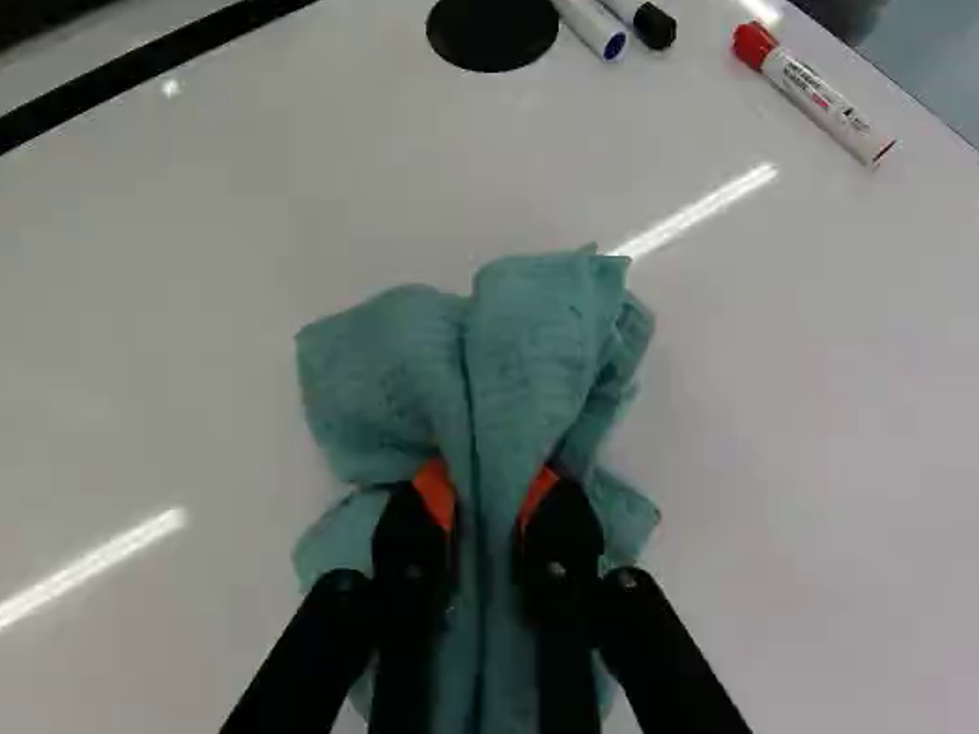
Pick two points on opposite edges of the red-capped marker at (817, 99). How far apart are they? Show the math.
Physical span ≈ 12.3 cm
Opposite edges: (736, 29), (883, 156)
Apparent span = √((883 - 736)² + (156 - 29)²) = 194 px
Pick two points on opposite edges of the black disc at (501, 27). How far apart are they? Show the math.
Physical span ≈ 8.9 cm
Opposite edges: (426, 27), (557, 27)
Apparent span = 557 - 426 = 131 px
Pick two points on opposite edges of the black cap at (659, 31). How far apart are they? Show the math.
Physical span ≈ 3.2 cm
Opposite edges: (638, 10), (672, 44)
Apparent span = √((672 - 638)² + (44 - 10)²) = 48 px
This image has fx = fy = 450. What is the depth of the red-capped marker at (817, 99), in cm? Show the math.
Distance from the camera = focal length · physical span / apparent span = 450 · 12.3 / 194 = 28.5 cm
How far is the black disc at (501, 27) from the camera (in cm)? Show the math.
Distance from the camera = focal length · physical span / apparent span = 450 · 8.9 / 131 = 30.6 cm
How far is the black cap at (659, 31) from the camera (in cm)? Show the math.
Distance from the camera = focal length · physical span / apparent span = 450 · 3.2 / 48 = 30.0 cm
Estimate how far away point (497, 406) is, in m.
0.128
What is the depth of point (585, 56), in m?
0.296
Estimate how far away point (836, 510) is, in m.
0.204
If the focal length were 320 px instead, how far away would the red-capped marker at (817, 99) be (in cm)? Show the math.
Distance from the camera = focal length · physical span / apparent span = 320 · 12.3 / 194 = 20.3 cm
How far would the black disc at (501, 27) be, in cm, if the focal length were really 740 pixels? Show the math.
Distance from the camera = focal length · physical span / apparent span = 740 · 8.9 / 131 = 50.3 cm
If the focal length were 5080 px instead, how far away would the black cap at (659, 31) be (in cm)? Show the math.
Distance from the camera = focal length · physical span / apparent span = 5080 · 3.2 / 48 = 338.7 cm
